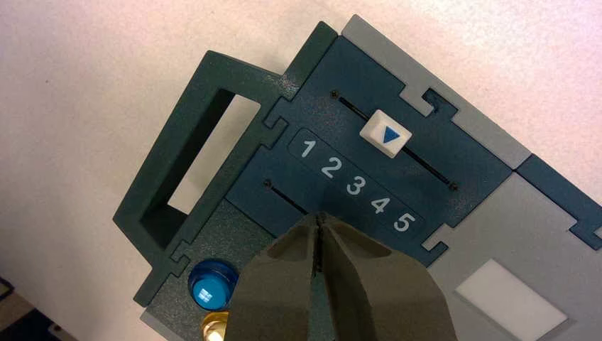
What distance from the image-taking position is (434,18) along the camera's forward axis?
201mm

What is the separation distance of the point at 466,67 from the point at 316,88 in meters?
0.129

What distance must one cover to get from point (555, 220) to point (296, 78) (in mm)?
136

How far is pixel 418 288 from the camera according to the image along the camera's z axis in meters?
0.072

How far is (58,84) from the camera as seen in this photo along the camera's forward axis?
260 mm

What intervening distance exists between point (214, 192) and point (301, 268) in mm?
94

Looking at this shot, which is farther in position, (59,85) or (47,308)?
(47,308)

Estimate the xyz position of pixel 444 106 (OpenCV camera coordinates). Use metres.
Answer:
(0.064, -0.028, 0.133)

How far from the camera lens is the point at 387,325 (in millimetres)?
69

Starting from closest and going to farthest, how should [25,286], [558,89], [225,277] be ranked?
1. [225,277]
2. [558,89]
3. [25,286]

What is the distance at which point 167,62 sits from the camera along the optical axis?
0.783 ft

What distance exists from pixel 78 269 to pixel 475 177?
367mm

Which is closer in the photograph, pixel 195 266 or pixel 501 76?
pixel 195 266

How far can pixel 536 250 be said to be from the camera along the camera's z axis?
142 mm

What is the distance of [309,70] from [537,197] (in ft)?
0.389

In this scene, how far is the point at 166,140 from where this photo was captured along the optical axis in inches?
6.31

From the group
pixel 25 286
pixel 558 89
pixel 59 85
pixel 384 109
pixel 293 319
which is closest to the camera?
pixel 293 319

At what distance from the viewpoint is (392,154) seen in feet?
0.417

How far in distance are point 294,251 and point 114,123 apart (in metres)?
0.240

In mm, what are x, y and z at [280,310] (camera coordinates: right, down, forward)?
(-4, 33, 70)

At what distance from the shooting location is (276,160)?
152 millimetres

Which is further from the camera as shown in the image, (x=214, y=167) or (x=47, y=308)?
(x=47, y=308)

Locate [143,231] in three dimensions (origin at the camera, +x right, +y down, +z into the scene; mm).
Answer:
(-91, 37, 176)
